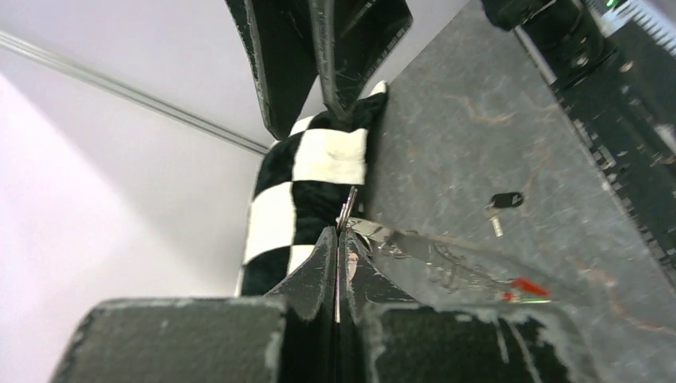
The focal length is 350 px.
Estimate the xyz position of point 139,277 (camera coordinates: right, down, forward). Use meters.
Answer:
(-0.436, 0.180, 0.730)

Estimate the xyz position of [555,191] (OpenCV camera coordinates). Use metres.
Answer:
(0.267, -0.001, 0.431)

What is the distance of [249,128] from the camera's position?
104.6 cm

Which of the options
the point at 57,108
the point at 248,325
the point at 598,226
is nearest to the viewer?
the point at 248,325

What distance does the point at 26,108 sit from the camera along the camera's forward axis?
0.744 m

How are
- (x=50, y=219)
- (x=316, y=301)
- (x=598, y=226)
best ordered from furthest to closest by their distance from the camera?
(x=50, y=219) → (x=598, y=226) → (x=316, y=301)

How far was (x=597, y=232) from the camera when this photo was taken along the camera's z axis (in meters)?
0.377

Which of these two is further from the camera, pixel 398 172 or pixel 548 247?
pixel 398 172

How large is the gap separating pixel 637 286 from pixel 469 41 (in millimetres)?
515

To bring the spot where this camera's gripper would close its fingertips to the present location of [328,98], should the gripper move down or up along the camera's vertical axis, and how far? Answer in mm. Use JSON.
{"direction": "up", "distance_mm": 60}

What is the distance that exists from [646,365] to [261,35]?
41.6 cm

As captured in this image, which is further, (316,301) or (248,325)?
(316,301)

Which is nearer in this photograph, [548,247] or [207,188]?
[548,247]

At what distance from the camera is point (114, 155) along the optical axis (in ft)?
2.684

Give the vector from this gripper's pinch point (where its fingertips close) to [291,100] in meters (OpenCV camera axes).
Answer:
(-0.026, -0.067, 0.032)

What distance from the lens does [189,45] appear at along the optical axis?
83.2 cm

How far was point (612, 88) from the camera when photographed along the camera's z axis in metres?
0.412

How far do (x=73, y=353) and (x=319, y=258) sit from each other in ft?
0.267

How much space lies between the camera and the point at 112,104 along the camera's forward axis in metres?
0.867

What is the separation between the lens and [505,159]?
510 millimetres

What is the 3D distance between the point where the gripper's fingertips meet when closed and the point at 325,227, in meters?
0.521

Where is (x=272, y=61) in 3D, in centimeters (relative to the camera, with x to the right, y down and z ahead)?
(-3.6, -6.7, 17.4)

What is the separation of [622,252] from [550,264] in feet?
0.237

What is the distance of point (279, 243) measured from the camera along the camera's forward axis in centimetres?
66.5

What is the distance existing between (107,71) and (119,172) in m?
0.289

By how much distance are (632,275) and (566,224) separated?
0.276 ft

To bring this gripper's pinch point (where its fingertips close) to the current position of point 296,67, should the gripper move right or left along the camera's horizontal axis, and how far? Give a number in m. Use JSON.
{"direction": "left", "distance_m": 0.024}
